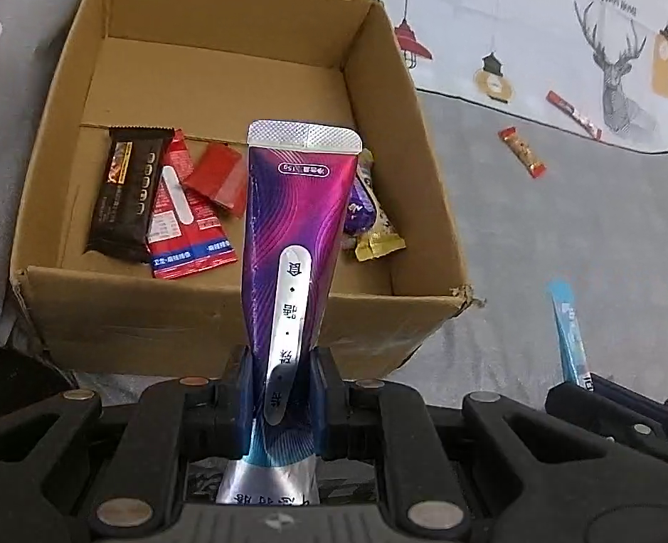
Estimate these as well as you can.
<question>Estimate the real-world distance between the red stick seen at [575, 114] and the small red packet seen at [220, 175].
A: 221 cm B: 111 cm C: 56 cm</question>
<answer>C: 56 cm</answer>
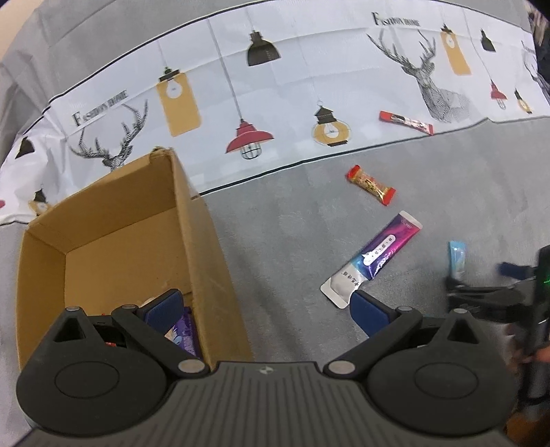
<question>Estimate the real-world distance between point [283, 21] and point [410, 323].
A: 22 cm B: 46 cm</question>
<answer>B: 46 cm</answer>
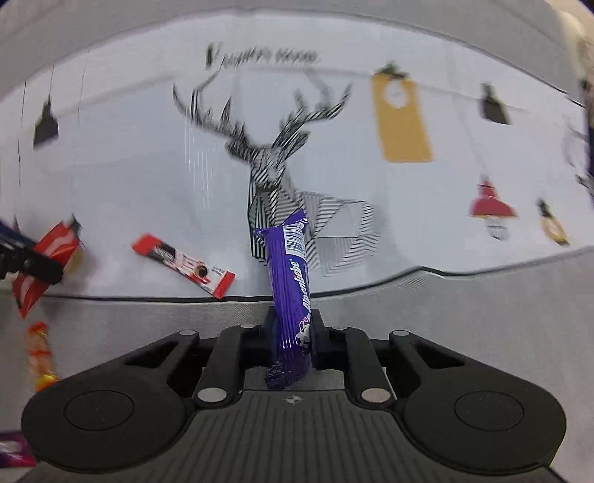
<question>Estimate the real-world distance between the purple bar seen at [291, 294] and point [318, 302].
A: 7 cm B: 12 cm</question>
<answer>A: 7 cm</answer>
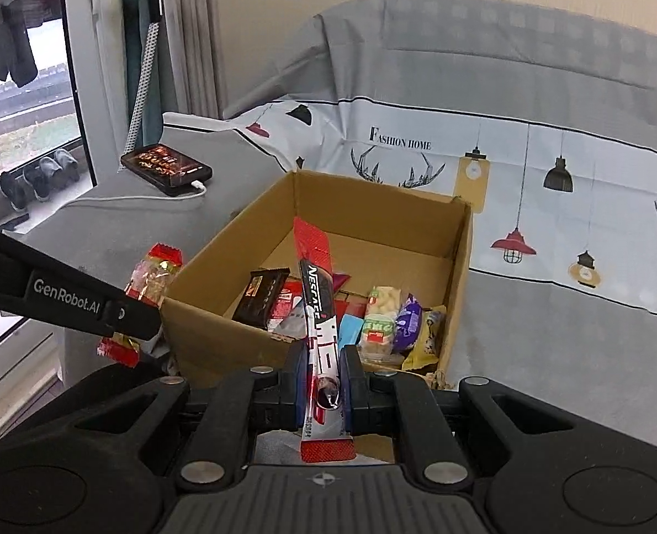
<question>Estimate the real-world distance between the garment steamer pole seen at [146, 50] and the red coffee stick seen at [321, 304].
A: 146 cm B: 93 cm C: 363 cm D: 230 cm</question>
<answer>B: 93 cm</answer>
